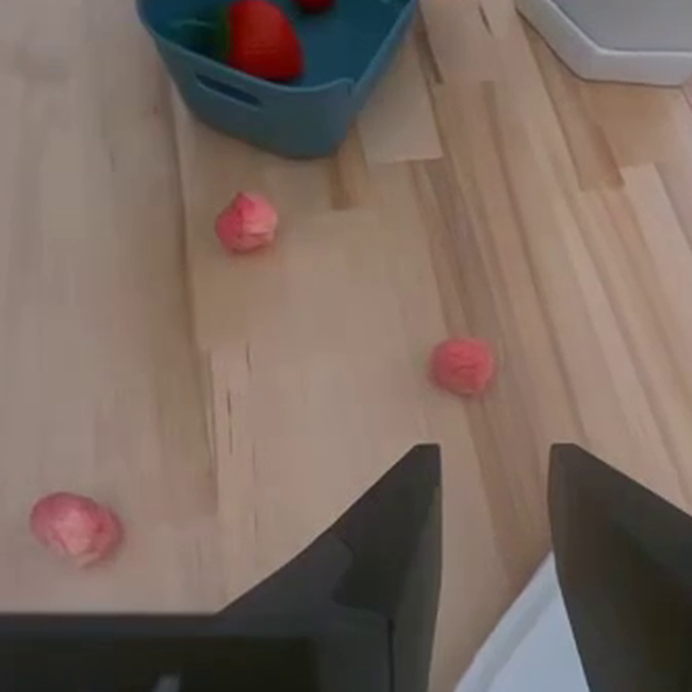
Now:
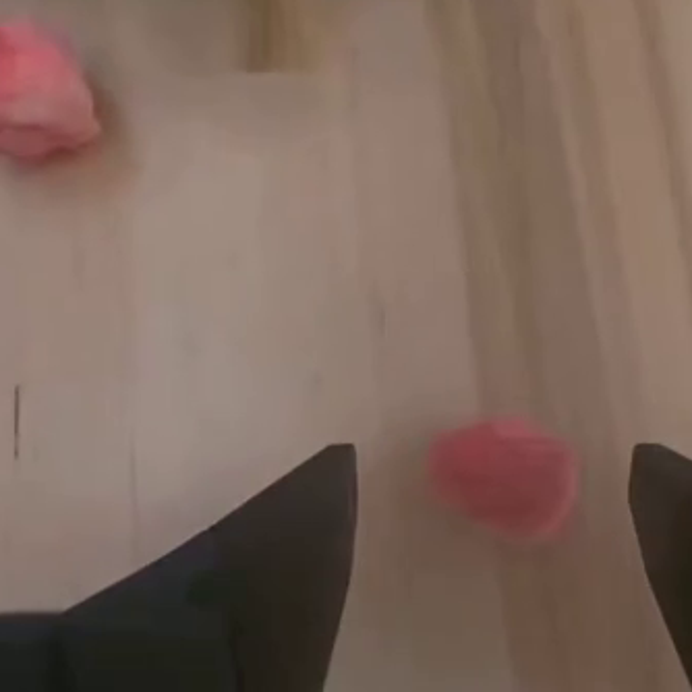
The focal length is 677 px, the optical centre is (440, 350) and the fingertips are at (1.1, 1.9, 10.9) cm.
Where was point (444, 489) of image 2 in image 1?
[436, 374]
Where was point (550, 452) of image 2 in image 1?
[480, 349]
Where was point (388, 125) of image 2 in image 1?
[398, 231]
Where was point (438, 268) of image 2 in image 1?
[425, 288]
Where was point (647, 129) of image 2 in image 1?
[512, 231]
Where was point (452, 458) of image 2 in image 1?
[438, 358]
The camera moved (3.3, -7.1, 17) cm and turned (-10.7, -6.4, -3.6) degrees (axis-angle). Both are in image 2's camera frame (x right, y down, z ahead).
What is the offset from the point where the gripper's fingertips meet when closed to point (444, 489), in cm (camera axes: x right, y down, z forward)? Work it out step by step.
Match in image 1: (436, 374)
Lens distortion: small
With the camera's turn undone = (436, 374) rotated by (10.7, 6.4, 3.6) degrees = (515, 249)
Parallax in y = 249 - 489 = -240 px
Pixels from centre = 249 - 350 = -101 px
Depth = (focal length * move down - pixels from centre * move ahead) / parallax = (677 * (-7.1) - (-101) * 17) / (-240) = (-4806.7 - (-1717)) / (-240) = -3089.7 / (-240) = 12.9 cm
Right of the camera = (x - centre x) * depth / focal length = (444 - 440) * 12.9 / 677 = 0.1 cm
Down from the camera = (y - centre y) * depth / focal length = (489 - 350) * 12.9 / 677 = 2.6 cm
Offset = (right, down, depth) - fingertips = (0.1, 2.6, 12.9) - (1.1, 1.9, 10.9) = (-1.0, 0.7, 2.0) cm
Between the fingers? no
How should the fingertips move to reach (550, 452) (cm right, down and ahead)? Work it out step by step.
Match in image 1: (480, 349)
Lens distortion: small
With the camera's turn undone = (480, 349) rotated by (10.7, 6.4, 3.6) degrees = (562, 225)
Parallax in y = 225 - 452 = -227 px
Pixels from centre = 225 - 350 = -125 px
Depth = (focal length * move down - pixels from centre * move ahead) / parallax = (677 * (-7.1) - (-125) * 17) / (-227) = (-4806.7 - (-2125)) / (-227) = -2681.7 / (-227) = 11.8 cm
Right of the camera = (x - centre x) * depth / focal length = (550 - 440) * 11.8 / 677 = 1.9 cm
Down from the camera = (y - centre y) * depth / focal length = (452 - 350) * 11.8 / 677 = 1.8 cm
Offset = (right, down, depth) - fingertips = (1.9, 1.8, 11.8) - (1.1, 1.9, 10.9) = (0.8, -0.1, 0.9) cm
Between the fingers? maybe
